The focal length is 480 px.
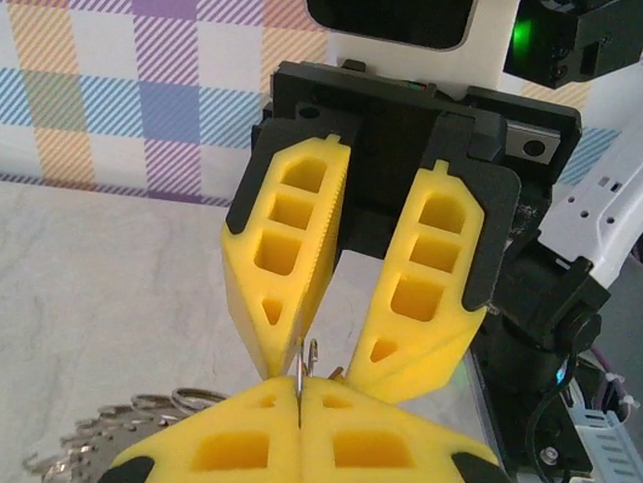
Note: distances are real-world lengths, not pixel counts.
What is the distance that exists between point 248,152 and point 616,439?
55.4 centimetres

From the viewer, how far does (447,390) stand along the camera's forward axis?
461 millimetres

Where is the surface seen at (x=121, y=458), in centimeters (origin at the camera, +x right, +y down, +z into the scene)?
(-2.7, 2.9, 6.4)

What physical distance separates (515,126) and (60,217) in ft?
2.115

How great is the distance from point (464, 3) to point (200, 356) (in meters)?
0.417

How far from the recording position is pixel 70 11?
0.613 m

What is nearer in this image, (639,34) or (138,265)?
(639,34)

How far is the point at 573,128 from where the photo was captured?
5.47 inches

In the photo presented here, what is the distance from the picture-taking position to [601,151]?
678 millimetres

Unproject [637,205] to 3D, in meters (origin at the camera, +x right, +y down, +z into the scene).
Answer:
(0.230, -0.026, 0.356)

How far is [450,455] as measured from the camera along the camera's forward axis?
6.5 cm

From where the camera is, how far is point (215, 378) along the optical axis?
442 millimetres

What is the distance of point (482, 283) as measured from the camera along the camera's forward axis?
111mm

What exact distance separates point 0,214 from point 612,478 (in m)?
0.746

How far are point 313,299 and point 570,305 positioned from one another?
31.3 cm

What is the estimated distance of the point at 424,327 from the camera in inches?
4.26

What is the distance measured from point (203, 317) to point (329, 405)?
44.6 cm

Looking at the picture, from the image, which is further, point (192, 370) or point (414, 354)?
point (192, 370)

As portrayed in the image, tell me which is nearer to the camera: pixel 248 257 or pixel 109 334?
pixel 248 257

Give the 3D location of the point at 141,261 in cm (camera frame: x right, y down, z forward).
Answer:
(-22.1, 2.5, 57.3)

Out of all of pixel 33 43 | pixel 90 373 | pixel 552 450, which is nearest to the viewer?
pixel 552 450

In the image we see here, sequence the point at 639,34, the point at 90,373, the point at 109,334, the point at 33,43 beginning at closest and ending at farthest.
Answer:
the point at 639,34, the point at 90,373, the point at 109,334, the point at 33,43

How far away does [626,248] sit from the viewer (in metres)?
0.373
